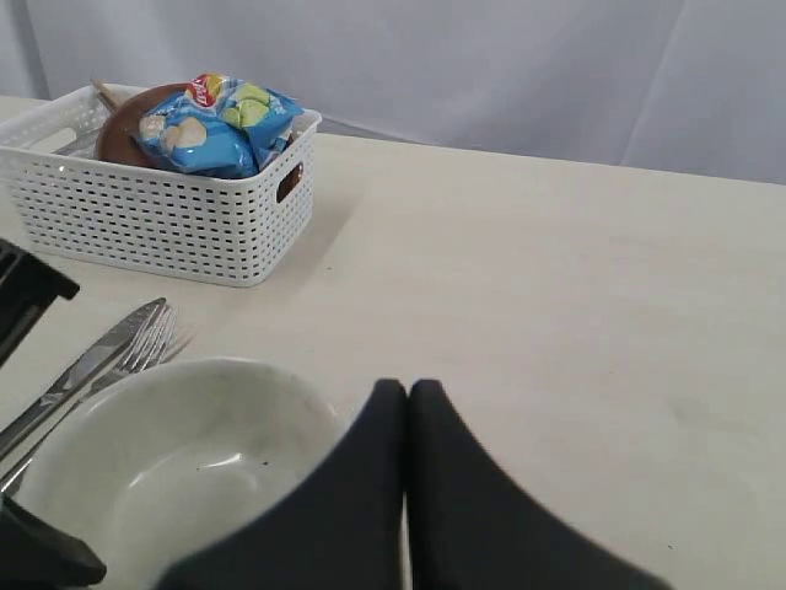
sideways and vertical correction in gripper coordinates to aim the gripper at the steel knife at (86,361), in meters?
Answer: It's 0.190 meters to the left and 0.114 meters down.
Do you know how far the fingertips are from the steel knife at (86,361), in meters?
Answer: Close to 0.326 meters.
